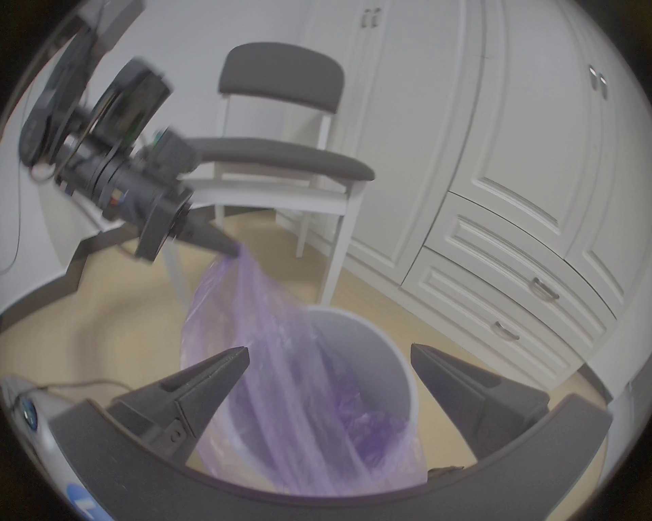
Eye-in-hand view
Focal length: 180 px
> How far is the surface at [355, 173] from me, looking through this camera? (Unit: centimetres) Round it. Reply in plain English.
The range from the camera to the surface at [355, 173] is 25 centimetres.
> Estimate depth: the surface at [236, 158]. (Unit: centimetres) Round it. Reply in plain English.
Seen from the camera, the surface at [236, 158] lies at a depth of 19 centimetres.
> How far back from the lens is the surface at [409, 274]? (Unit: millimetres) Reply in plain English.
The distance from the camera to the surface at [409, 274] is 579 millimetres.
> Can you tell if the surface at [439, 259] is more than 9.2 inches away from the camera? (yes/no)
Yes.
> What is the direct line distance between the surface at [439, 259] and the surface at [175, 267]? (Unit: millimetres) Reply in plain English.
Going straight from the surface at [439, 259] to the surface at [175, 267] covers 689 millimetres.
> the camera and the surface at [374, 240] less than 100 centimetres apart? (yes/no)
Yes.
